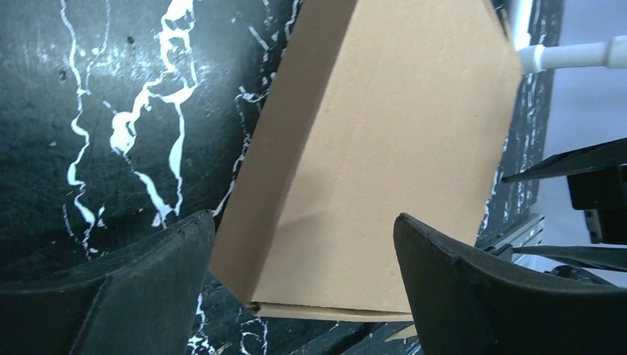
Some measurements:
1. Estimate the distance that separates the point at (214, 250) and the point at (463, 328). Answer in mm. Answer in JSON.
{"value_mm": 146}
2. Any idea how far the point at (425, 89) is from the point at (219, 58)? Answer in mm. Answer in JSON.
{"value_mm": 134}
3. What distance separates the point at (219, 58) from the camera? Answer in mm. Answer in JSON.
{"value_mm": 183}
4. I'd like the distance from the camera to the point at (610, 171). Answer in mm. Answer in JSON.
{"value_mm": 291}
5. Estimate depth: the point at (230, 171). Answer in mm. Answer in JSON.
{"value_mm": 199}
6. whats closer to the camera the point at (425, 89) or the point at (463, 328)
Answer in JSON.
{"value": "point at (463, 328)"}
